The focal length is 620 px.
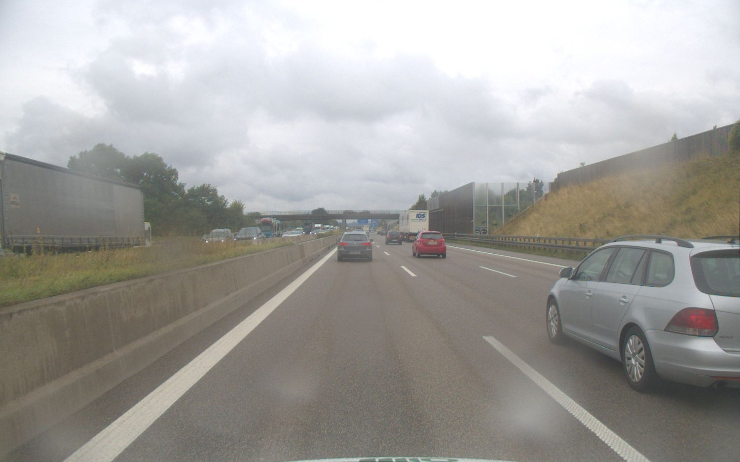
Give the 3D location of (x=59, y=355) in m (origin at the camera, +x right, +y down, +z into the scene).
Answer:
(-2.59, 1.00, 5.09)

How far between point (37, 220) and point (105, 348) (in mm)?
19064

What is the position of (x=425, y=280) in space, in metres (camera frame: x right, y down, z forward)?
(1.52, 1.57, 19.21)

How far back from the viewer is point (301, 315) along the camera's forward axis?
37.1 ft

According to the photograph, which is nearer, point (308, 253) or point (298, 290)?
point (298, 290)

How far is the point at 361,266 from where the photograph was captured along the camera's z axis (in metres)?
26.2

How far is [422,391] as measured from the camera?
6.06 m

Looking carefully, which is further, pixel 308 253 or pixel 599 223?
pixel 599 223

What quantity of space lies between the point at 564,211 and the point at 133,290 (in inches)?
2333

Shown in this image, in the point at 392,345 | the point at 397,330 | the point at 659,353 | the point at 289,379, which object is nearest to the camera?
the point at 659,353

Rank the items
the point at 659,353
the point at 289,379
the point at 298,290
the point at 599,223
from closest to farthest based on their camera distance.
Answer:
the point at 659,353 → the point at 289,379 → the point at 298,290 → the point at 599,223

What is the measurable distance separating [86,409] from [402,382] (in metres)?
2.91

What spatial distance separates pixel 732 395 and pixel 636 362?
1.67m

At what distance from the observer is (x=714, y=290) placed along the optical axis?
512 cm

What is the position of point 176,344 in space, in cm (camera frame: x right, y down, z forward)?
(-255, 142, 793)

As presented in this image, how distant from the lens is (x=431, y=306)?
12.6 metres

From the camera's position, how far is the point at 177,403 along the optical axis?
553cm

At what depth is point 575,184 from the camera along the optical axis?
72.7 meters

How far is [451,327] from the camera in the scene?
32.5ft

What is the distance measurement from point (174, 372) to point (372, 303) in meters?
6.81

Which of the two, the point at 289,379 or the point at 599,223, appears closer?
the point at 289,379

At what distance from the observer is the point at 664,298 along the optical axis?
18.7 feet

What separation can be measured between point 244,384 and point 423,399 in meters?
1.83
